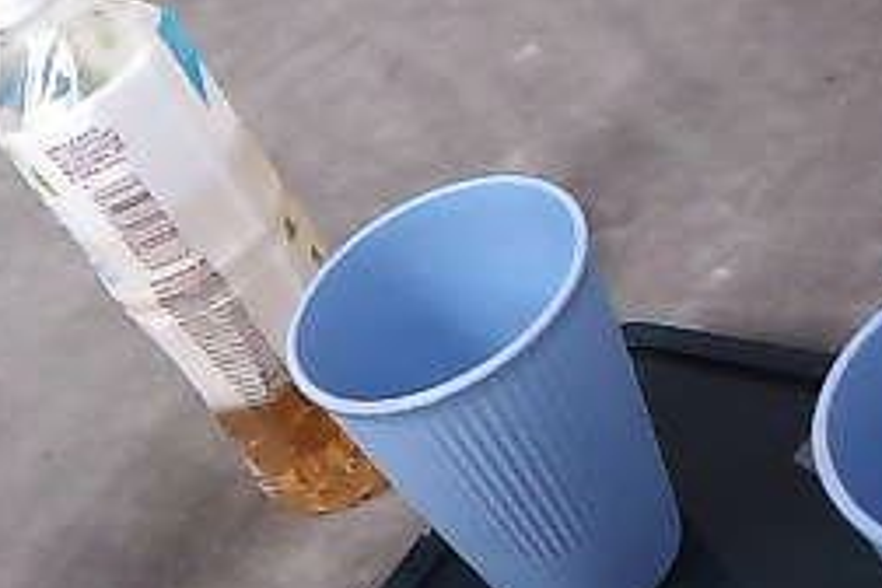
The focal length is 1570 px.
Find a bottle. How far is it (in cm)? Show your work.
Pixel: (113, 117)
Opposite edges: (99, 273), (261, 150)
Apparent span = sqrt((261 - 99)^2 + (273 - 150)^2) = 203 px
Physical span: about 5.6 cm
Depth = focal length * physical span / apparent span = 1570 * 5.6 / 203 = 43.3 cm
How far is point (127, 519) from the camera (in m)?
0.55
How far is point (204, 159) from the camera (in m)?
0.42
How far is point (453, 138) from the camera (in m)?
0.63
